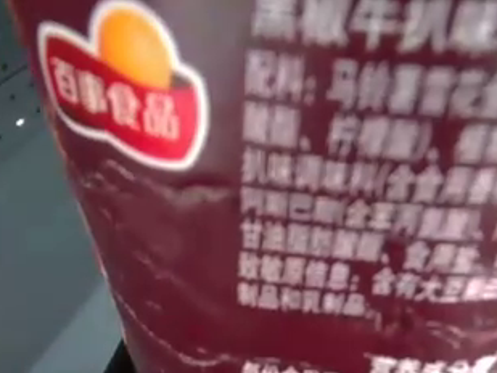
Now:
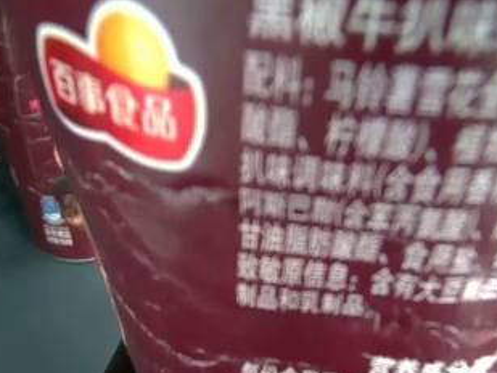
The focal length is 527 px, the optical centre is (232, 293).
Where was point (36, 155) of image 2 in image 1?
out of view
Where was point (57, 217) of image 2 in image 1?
out of view
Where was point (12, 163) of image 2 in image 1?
out of view
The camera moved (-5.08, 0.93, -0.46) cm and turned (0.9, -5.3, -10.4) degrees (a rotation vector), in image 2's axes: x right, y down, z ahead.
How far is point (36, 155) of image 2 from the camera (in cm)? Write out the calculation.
Same point in image 1: out of view, so can't triangulate
Depth by eye ≈ 28.2 cm
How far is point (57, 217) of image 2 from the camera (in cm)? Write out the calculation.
Same point in image 1: out of view, so can't triangulate
Depth by eye ≈ 31.3 cm
